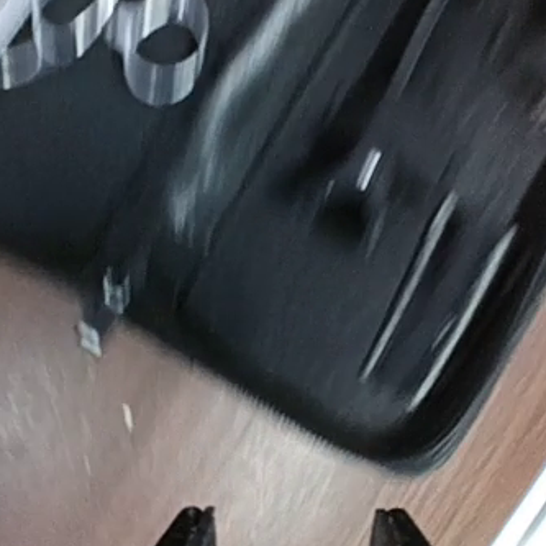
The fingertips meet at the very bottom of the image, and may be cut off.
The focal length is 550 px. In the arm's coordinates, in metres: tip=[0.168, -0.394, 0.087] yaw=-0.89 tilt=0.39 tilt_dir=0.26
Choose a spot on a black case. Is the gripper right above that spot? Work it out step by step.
Black case: pixel (336, 225)
Spot straight below the gripper: (255, 407)
Gap right in the image ≈ 0.023 m
Gap up in the image ≈ 0.055 m
Image right, in the arm's axes = (cos(yaw), sin(yaw)) = (cos(-0.89), sin(-0.89)) = (0.629, -0.777)
Image up, in the arm's axes = (-sin(yaw), cos(yaw)) = (0.777, 0.629)
Move = gap right × image right + gap up × image up = 0.023 × (0.629, -0.777) + 0.055 × (0.777, 0.629) = (0.057, 0.017) m
Goal = tip + move = (0.168, -0.394) + (0.057, 0.017) = (0.225, -0.377) m
Length of the move = √(0.057² + 0.017²) = 0.059 m
Lined up (within 0.02 m)? 0.059 ≥ 0.02, so no
